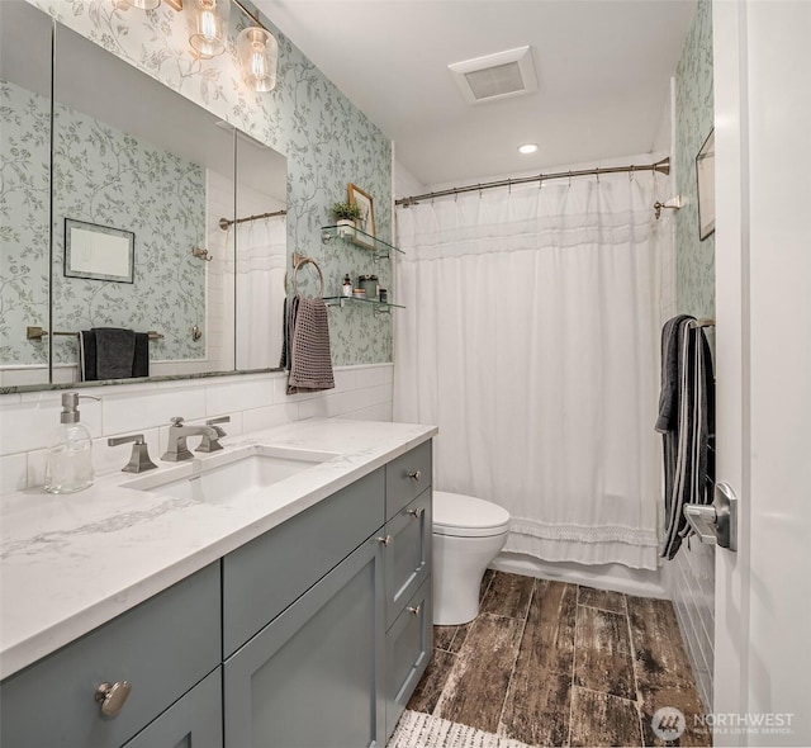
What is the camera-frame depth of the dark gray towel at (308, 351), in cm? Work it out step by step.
Edges: (311, 298), (310, 392)
Real size across the line of sight ≈ 35.9 cm
Size in the image = sqrt((311 - 310)^2 + (392 - 298)^2) = 94 px
Focal length ≈ 460 px
Depth = focal length * real size / size in the image = 460 * 35.9 / 94 = 175.7 cm
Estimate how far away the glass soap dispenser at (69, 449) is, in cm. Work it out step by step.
Edges: (75, 391), (68, 493)
Real size across the line of sight ≈ 21.0 cm
Size in the image = sqrt((75 - 68)^2 + (493 - 391)^2) = 102 px
Depth = focal length * real size / size in the image = 460 * 21.0 / 102 = 94.7 cm
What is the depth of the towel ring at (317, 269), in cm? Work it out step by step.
Edges: (298, 255), (323, 298)
Real size across the line of sight ≈ 19.6 cm
Size in the image = sqrt((323 - 298)^2 + (298 - 255)^2) = 50 px
Depth = focal length * real size / size in the image = 460 * 19.6 / 50 = 180.3 cm
